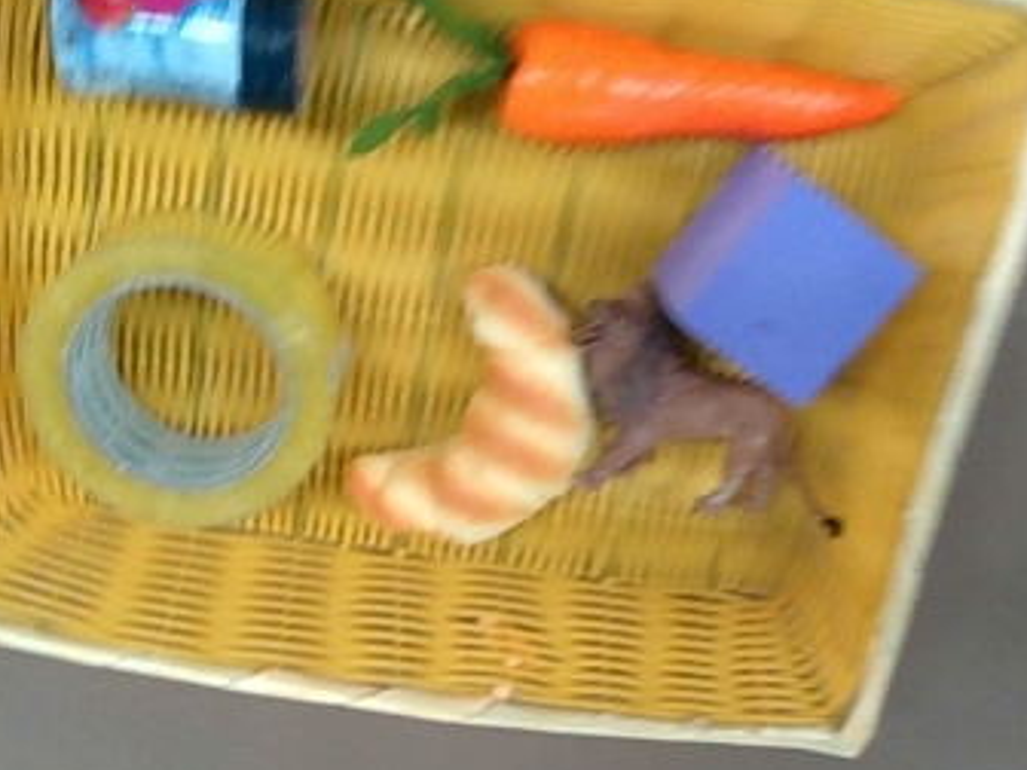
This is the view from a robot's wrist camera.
- Sweeping the tape farther from the orange carrot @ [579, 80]: fingers go on which side of the tape, left or right, in the camera view?
A: left
B: right
- B
- Could a hand that only just wraps around the tape manage to wrap around the yellow basket @ [628, 615]?
A: yes
B: no
- B
- From the camera's view, to catch the orange carrot before it topples sideways into the tape, put the support on its left or right side?
A: right
B: left
- B
- If one were laid flat on top of the other, which could completely hide the other from above, the tape or the yellow basket @ [628, 615]?
A: the yellow basket
B: the tape
- A
